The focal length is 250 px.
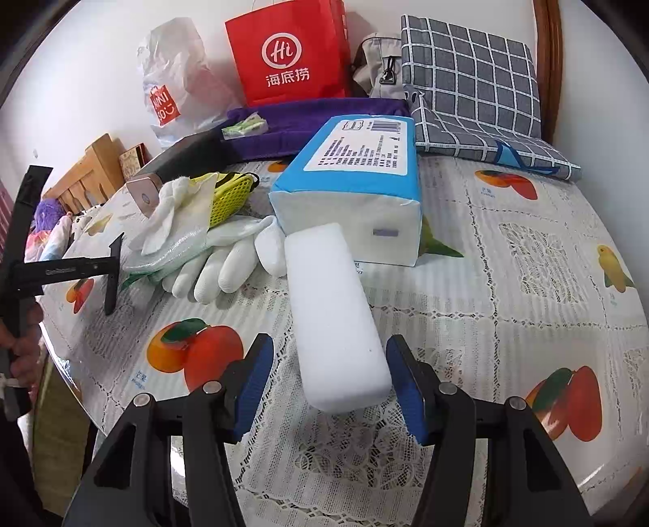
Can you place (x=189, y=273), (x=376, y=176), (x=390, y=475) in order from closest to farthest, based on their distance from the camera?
1. (x=390, y=475)
2. (x=376, y=176)
3. (x=189, y=273)

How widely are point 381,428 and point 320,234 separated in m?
0.106

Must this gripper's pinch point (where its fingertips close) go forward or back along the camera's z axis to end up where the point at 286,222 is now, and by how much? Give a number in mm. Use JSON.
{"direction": "forward", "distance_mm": 26}

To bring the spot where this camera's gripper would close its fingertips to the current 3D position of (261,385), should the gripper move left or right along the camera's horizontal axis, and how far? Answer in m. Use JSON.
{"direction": "left", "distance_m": 0.029}

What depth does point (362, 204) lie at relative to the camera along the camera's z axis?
0.431ft

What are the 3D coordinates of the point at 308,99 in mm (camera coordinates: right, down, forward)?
(-42, -342, 398)

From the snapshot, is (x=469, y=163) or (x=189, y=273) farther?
(x=469, y=163)

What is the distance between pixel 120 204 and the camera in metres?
0.337

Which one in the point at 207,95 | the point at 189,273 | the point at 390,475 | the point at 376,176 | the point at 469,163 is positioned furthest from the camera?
the point at 207,95

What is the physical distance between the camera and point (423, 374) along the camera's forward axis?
0.081m

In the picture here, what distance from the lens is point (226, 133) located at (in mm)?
369

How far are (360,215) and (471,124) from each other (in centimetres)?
33.8

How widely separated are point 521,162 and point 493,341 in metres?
0.268

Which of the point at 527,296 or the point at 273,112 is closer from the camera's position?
the point at 527,296

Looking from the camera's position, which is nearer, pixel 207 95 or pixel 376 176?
pixel 376 176

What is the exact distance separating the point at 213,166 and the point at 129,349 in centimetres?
25.0

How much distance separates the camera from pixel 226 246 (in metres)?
0.169

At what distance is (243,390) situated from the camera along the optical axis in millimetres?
73

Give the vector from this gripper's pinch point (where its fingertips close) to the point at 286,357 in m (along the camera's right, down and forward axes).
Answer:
(-0.025, 0.009, 0.005)

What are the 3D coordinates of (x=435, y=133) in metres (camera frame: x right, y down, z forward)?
(0.131, -0.176, 0.252)

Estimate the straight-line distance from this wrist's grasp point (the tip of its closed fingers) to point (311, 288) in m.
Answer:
0.036

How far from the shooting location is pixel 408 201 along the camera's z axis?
4.81 inches

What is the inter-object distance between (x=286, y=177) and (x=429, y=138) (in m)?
0.207

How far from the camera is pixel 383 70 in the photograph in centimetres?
35.4

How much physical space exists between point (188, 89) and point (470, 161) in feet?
1.765

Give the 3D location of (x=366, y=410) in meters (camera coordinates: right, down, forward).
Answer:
(0.018, 0.067, 0.111)

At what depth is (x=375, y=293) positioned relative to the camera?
0.503 ft
